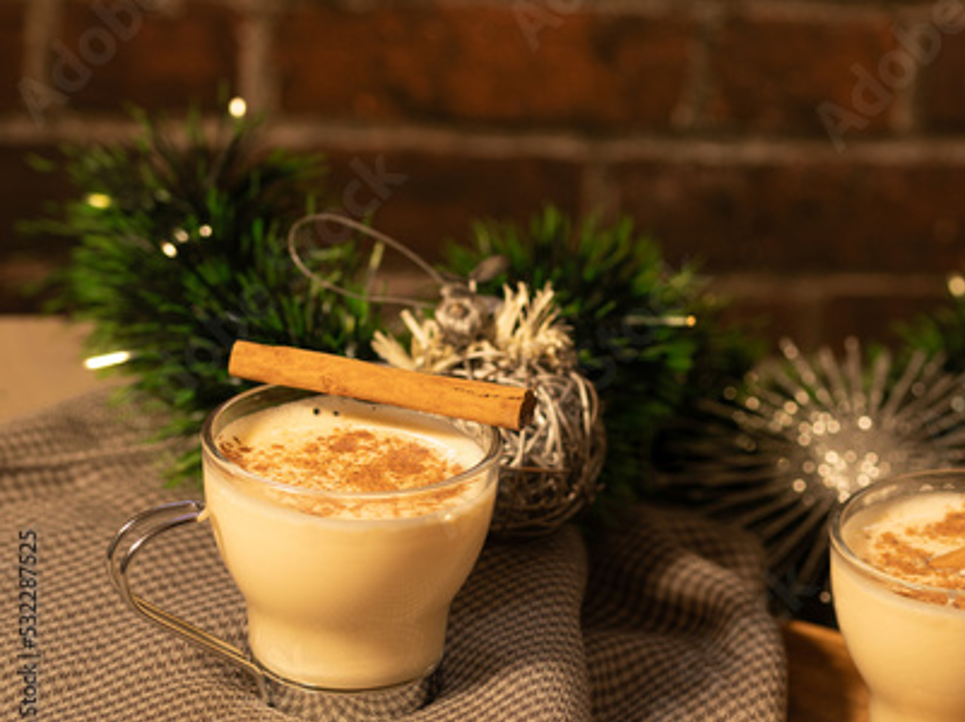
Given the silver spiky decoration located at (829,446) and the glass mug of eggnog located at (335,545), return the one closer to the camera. The glass mug of eggnog.
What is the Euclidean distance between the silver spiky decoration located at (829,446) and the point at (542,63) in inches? Approximately 12.0 inches.
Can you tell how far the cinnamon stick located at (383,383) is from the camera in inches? Approximately 24.4 inches.
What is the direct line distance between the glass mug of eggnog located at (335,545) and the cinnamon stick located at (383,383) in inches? Approximately 2.3 inches.
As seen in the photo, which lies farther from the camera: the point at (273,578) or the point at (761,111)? The point at (761,111).
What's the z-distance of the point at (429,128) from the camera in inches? Approximately 38.5 inches.
